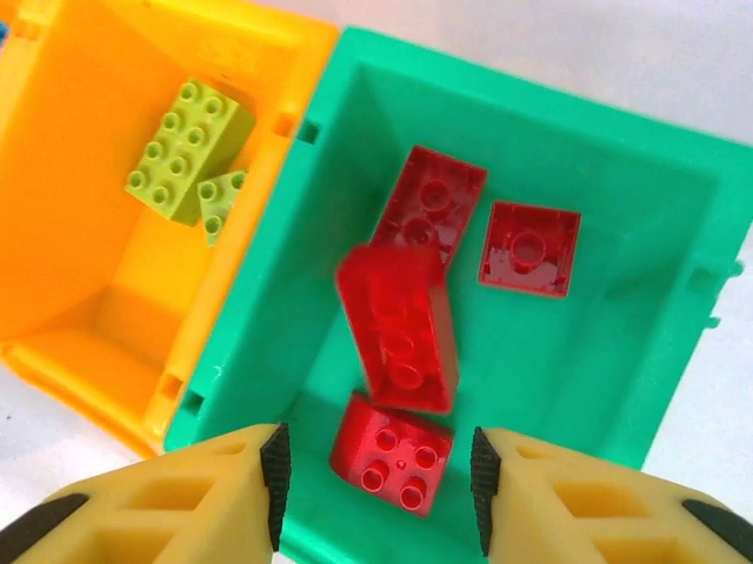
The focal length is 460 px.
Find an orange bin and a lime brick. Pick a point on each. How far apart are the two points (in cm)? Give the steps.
Orange bin: at (113, 288), depth ≈ 23.9 cm
Lime brick: at (205, 128), depth ≈ 21.3 cm
Difference across the image ≈ 9.4 cm
Depth difference = 23.9 - 21.3 = 2.6 cm
Distance = √(difference across the image² + depth difference²) = √(9.4² + 2.6²) = 9.8 cm
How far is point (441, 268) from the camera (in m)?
0.17
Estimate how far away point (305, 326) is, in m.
0.18
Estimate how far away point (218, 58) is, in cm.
18.4
